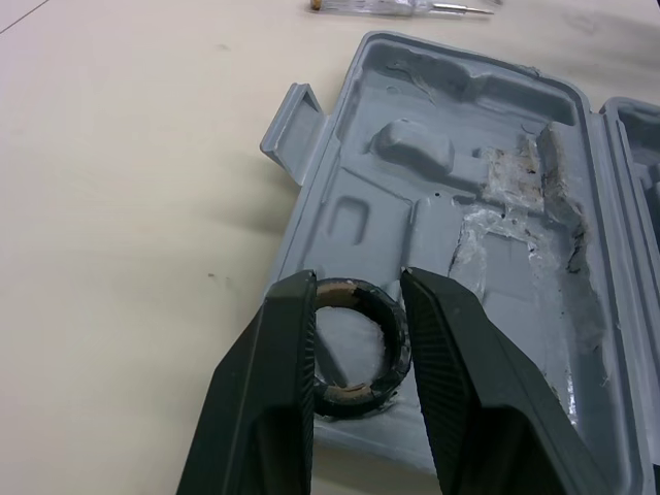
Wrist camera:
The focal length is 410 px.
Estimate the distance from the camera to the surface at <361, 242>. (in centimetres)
~15.1 centimeters
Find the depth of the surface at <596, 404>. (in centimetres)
~12.8 centimeters
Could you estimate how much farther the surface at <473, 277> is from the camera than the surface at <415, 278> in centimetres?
~6.3 centimeters
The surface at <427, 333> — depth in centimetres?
~7.9 centimeters
